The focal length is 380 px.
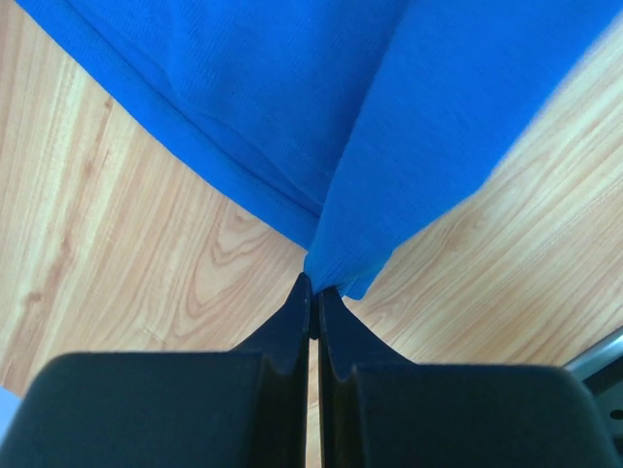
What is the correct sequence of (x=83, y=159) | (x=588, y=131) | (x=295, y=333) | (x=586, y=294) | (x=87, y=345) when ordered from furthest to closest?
(x=87, y=345) → (x=83, y=159) → (x=586, y=294) → (x=588, y=131) → (x=295, y=333)

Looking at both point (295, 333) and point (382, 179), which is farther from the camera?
point (382, 179)

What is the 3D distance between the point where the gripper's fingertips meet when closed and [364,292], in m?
0.04

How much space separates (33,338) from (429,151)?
0.944 ft

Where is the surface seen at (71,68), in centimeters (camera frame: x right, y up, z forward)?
(-11.5, 7.9, 17.6)

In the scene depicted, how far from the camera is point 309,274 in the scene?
5.48 inches

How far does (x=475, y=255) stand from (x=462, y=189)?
3.6 centimetres

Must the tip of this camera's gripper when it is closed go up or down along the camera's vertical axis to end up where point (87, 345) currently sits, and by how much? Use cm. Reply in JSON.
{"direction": "down", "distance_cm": 5.2}

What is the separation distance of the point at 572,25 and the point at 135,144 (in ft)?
0.60

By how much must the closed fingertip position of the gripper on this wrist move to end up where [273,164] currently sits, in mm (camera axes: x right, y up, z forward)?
(-19, 53, 23)

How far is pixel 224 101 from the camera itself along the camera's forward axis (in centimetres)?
16.2

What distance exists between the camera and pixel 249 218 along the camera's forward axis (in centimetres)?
18.6

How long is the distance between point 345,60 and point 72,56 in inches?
4.84

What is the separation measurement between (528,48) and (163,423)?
0.15 metres

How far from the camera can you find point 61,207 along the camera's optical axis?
20.9 centimetres

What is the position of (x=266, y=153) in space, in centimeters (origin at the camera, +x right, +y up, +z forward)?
(-2.3, 3.7, 16.9)

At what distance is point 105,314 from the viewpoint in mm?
236

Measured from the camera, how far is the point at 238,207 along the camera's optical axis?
18.5 centimetres

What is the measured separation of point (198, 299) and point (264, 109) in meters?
0.11

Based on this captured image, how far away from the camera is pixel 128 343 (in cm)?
24.2

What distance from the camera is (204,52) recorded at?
15.3cm

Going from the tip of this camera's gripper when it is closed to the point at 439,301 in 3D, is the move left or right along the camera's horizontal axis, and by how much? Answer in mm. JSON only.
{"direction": "right", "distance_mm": 59}

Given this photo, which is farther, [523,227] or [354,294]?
[354,294]

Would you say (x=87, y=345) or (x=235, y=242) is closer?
(x=235, y=242)

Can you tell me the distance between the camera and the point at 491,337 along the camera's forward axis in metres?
0.18

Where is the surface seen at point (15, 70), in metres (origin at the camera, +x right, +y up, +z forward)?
(-0.147, 0.080, 0.182)

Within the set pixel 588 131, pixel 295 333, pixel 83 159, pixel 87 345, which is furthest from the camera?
pixel 87 345
